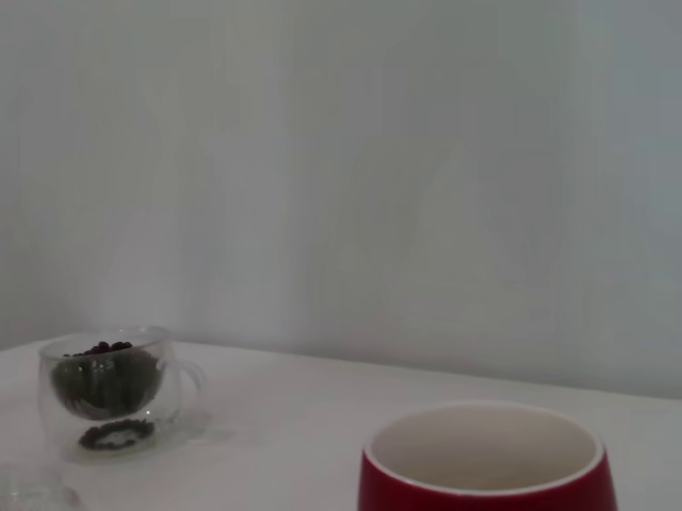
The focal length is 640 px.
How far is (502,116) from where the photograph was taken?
0.53 meters

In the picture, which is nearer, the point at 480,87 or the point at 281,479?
the point at 281,479

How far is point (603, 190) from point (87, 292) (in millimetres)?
601

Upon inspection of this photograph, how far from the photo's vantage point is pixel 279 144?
24.50 inches

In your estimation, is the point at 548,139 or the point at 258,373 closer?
the point at 548,139

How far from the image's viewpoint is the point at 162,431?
1.554 feet

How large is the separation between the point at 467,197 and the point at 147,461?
32.4 cm

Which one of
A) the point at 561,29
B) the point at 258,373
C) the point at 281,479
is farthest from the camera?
the point at 258,373

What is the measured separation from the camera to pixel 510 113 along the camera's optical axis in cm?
52.1

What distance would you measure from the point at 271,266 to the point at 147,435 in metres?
0.23

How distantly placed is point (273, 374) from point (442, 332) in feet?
0.54

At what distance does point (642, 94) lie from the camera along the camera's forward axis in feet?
1.56

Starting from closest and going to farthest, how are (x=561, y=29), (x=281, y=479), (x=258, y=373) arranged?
1. (x=281, y=479)
2. (x=561, y=29)
3. (x=258, y=373)

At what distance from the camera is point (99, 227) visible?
0.77 metres

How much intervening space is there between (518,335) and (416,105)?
0.22 m

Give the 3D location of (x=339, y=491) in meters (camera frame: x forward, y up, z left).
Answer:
(0.394, -0.143, 0.005)

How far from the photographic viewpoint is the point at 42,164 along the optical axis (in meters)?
0.80

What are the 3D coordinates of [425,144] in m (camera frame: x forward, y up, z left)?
(0.557, 0.097, -0.067)

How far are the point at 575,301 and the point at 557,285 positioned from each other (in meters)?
0.02

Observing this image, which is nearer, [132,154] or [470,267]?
[470,267]

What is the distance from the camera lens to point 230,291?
2.256 feet

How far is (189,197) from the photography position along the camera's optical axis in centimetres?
69.0

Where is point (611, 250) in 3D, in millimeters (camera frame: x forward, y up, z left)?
(506, 5, -205)
